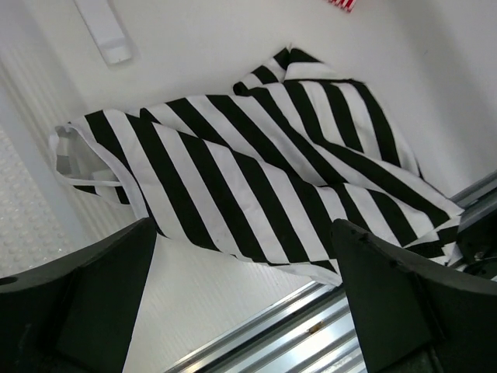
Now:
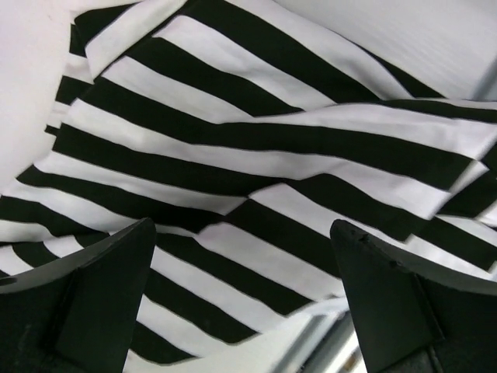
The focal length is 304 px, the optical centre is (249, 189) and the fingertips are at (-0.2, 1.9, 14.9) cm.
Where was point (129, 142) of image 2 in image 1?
[290, 120]
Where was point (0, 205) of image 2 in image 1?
[177, 102]
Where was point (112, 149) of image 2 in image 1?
[282, 118]
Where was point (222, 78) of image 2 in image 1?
[348, 123]
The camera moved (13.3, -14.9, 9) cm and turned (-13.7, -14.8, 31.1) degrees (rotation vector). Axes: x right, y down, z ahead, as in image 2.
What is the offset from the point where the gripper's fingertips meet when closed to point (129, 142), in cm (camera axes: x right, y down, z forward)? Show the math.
In image 1: (290, 120)
Lens distortion: small
With the camera's turn undone = (290, 120) rotated by (13.7, 14.8, -31.1) degrees = (308, -2)
Shift in x = 308 - 129 = 179 px
Pixels from centre = 308 - 249 = 59 px
Depth = (focal length · move right - pixels from centre · move ahead) / shift = (304 · 13.3 - 59 · 9) / 179 = (4043.2 - 531) / 179 = 3512.2 / 179 = 19.6 cm
Right of the camera = (x - centre x) · depth / focal length = (129 - 249) · 19.6 / 304 = -7.7 cm
Down from the camera = (y - centre y) · depth / focal length = (142 - 189) · 19.6 / 304 = -3.0 cm
Offset = (right, down, depth) - fingertips = (-7.7, -3.0, 19.6) - (-0.2, 1.9, 14.9) = (-7.5, -4.9, 4.7) cm
Between the fingers? no
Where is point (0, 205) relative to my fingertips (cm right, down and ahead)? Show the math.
In image 1: (177, 102)
Lens distortion: small
With the camera's turn undone = (177, 102) rotated by (13.7, 14.8, -31.1) degrees = (195, 59)
Shift in x = 195 - 0 = 195 px
Pixels from centre = 195 - 249 = -54 px
Depth = (focal length · move right - pixels from centre · move ahead) / shift = (304 · 13.3 - (-54) · 9) / 195 = (4043.2 - (-486)) / 195 = 4529.2 / 195 = 23.2 cm
Right of the camera ≈ -19.3 cm
Down from the camera ≈ 1.3 cm
Offset = (right, down, depth) - fingertips = (-19.3, 1.3, 23.2) - (-0.2, 1.9, 14.9) = (-19.1, -0.6, 8.3) cm
Between the fingers? no
